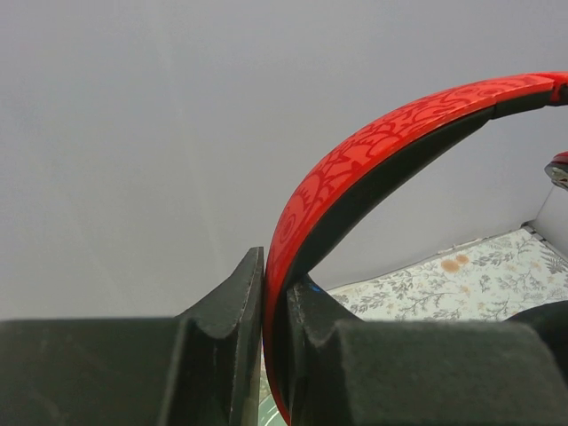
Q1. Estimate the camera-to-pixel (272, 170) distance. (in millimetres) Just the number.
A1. 567

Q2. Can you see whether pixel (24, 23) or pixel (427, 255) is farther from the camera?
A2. pixel (427, 255)

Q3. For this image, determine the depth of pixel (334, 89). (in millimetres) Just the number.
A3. 510

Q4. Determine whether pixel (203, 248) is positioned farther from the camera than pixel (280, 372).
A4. yes

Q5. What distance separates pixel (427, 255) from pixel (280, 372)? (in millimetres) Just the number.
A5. 832

